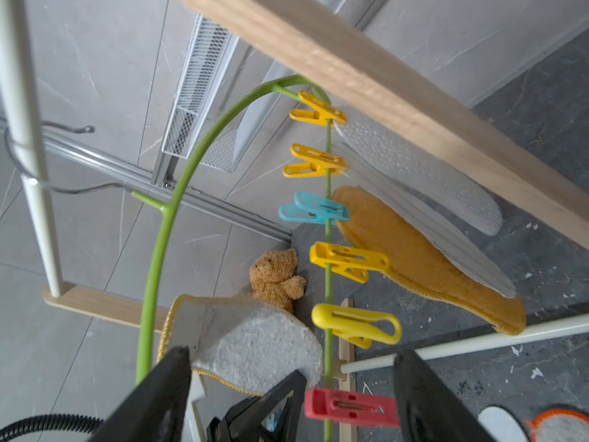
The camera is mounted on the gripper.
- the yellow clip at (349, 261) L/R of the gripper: Right
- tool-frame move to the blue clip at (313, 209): Right by 11mm, down by 27mm and forward by 132mm
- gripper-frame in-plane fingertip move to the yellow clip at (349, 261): Right by 36mm and down by 51mm
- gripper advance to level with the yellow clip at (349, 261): 107mm
